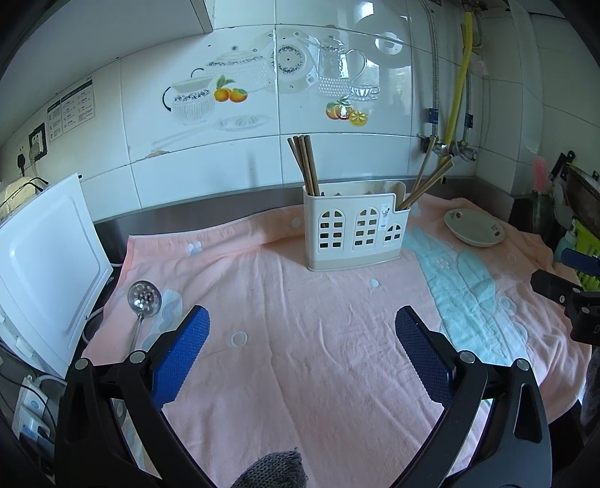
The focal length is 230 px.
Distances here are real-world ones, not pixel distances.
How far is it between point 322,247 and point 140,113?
454 millimetres

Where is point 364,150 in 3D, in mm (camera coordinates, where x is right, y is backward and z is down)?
(144, -493, -213)

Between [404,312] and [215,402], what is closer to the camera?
[404,312]

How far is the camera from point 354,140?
47.4 cm

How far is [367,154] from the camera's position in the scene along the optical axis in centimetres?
49.9

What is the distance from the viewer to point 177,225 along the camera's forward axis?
0.448 metres

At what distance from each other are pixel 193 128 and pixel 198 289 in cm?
30.9

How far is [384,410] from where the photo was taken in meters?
0.197

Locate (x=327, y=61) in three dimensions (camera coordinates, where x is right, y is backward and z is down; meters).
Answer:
(0.051, -0.366, -0.374)

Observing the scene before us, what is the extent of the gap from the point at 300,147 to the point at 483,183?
66.2cm

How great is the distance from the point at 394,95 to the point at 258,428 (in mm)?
654

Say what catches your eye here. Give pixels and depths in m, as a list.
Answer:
- perforated steel skimmer spoon (144, 297): 0.312 m
- pink terry towel (300, 338): 0.294 m

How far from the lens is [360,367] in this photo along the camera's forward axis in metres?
0.251

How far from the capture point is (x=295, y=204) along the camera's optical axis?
0.492 meters

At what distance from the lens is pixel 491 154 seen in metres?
0.516

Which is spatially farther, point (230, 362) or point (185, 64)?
point (185, 64)

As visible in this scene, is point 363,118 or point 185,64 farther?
point 363,118

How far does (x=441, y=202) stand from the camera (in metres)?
0.559
